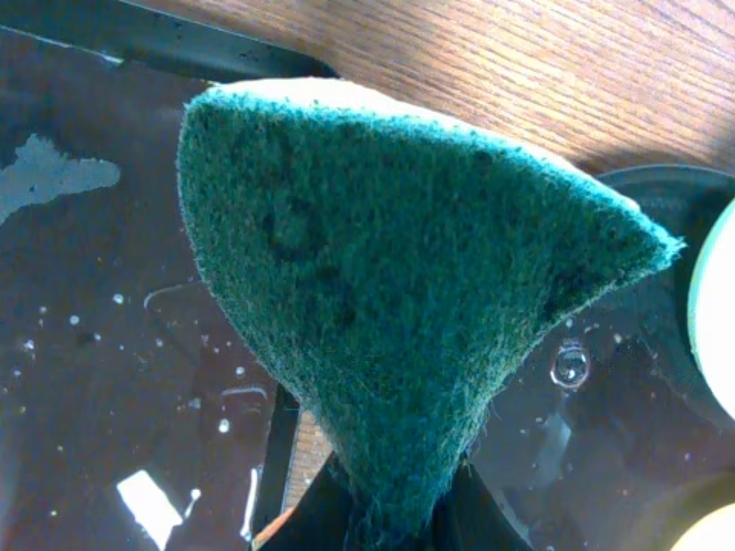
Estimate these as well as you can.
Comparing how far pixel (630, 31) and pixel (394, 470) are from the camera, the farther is pixel (630, 31).
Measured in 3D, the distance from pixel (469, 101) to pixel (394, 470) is 23.9cm.
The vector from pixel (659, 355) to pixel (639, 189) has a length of 10.1cm.
